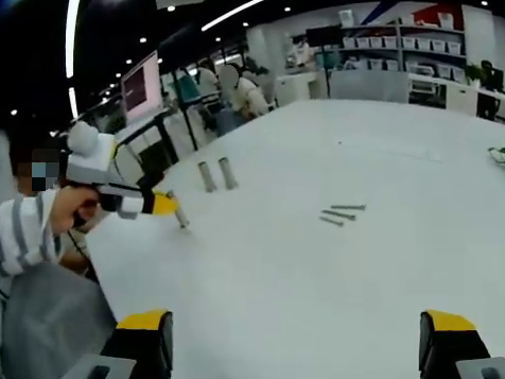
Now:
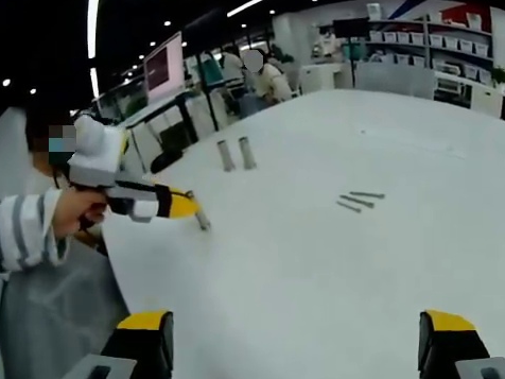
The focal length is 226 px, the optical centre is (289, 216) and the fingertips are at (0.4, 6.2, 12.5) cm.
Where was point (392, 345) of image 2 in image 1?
[386, 351]
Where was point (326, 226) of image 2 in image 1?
[310, 241]
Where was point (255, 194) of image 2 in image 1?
[238, 214]
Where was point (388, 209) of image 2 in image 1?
[371, 219]
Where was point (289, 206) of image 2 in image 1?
[272, 224]
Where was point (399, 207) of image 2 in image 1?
[382, 216]
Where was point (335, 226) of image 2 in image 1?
[319, 240]
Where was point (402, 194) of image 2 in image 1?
[384, 203]
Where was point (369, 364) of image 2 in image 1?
[366, 371]
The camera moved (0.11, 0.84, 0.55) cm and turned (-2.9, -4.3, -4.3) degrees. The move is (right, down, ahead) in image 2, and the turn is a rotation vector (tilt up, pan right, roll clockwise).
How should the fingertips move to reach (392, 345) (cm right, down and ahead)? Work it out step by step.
Same point in image 1: (386, 351)
Lens distortion: too large to triangulate
Depth ≈ 15.7 cm
Right of the camera ≈ 8.8 cm
Down from the camera ≈ 11.1 cm
From the fingertips = (right, down, depth) - fingertips = (8.8, 11.1, 15.7) - (0.4, 6.2, 12.5) = (8.4, 4.9, 3.2) cm
Would the fingertips close on that exact spot? no
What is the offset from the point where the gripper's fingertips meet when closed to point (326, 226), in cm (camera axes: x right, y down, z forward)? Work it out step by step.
Same point in image 1: (310, 241)
Lens distortion: small
Without the rotation = (310, 241) rotated by (2.9, 4.3, 4.3) degrees = (326, 232)
Disparity in y = 232 - 226 = 6 px, too small to triangulate
Depth ≈ 28.5 cm
Right of the camera = (x - centre x) · depth / focal length = (326 - 289) · 28.5 / 226 = 4.7 cm
Down from the camera = (y - centre y) · depth / focal length = (226 - 216) · 28.5 / 226 = 1.3 cm
From the fingertips = (right, down, depth) - fingertips = (4.7, 1.3, 28.5) - (0.4, 6.2, 12.5) = (4.3, -4.9, 16.0) cm
Would the fingertips close on that exact spot? no
